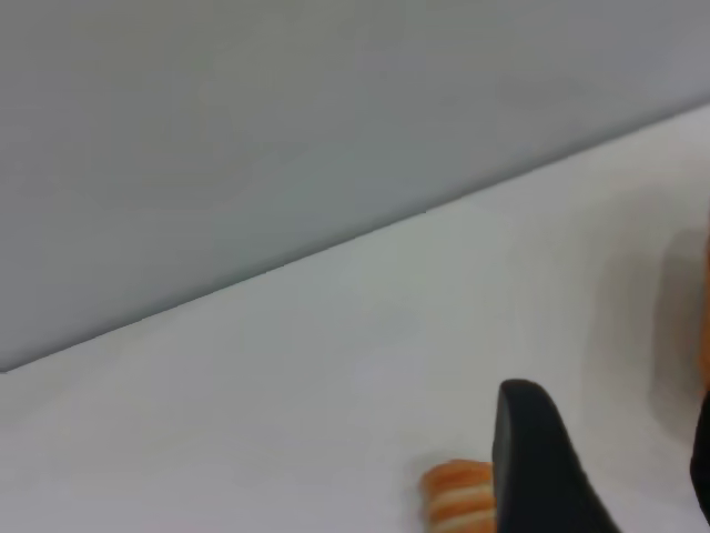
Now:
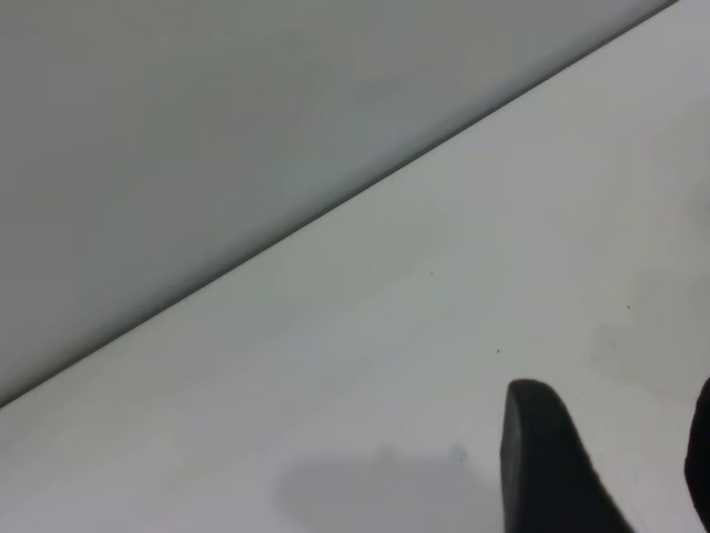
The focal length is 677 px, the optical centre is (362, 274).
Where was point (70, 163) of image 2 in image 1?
[189, 181]
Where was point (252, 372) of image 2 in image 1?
[265, 337]
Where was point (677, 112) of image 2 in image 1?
[566, 220]
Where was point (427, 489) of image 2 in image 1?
[364, 418]
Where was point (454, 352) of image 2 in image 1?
[397, 341]
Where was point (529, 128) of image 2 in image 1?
[471, 217]
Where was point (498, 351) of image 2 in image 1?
[425, 344]
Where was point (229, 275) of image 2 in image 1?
[261, 280]
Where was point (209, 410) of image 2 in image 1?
[234, 356]
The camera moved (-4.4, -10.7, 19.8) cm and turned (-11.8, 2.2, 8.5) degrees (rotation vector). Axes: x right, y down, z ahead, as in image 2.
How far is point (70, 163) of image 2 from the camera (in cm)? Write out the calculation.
Match in image 1: (189, 181)
Lens distortion: small
With the camera's turn undone = (189, 181) rotated by (11.8, -2.2, -8.5) degrees = (129, 62)
Shift in y = 62 - 163 = -101 px
Pixels from centre = 62 - 274 = -212 px
Depth = (focal length * move down - pixels from centre * move ahead) / shift = (677 * (-10.7) - (-212) * 19.8) / (-101) = (-7243.9 - (-4197.6)) / (-101) = -3046.3 / (-101) = 30.2 cm
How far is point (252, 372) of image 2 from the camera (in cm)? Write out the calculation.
Match in image 1: (265, 337)
Lens distortion: small
With the camera's turn undone = (265, 337) rotated by (11.8, -2.2, -8.5) degrees = (238, 213)
Shift in y = 213 - 372 = -159 px
Pixels from centre = 213 - 274 = -61 px
Depth = (focal length * move down - pixels from centre * move ahead) / shift = (677 * (-10.7) - (-61) * 19.8) / (-159) = (-7243.9 - (-1207.8)) / (-159) = -6036.1 / (-159) = 38.0 cm
